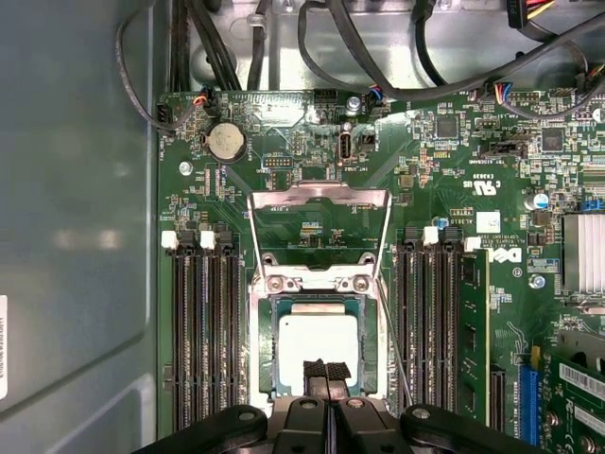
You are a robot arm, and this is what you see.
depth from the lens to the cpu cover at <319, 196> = 20 centimetres
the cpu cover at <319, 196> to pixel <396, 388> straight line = 11 centimetres
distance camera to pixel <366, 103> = 21 centimetres
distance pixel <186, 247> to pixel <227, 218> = 3 centimetres
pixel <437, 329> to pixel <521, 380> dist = 5 centimetres
